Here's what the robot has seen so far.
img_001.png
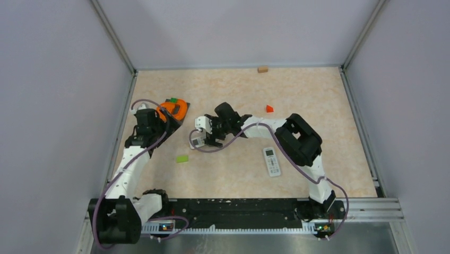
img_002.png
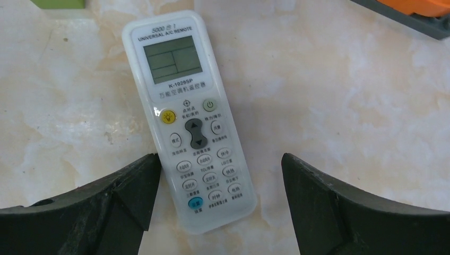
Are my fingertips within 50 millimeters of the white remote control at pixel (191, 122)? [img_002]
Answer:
yes
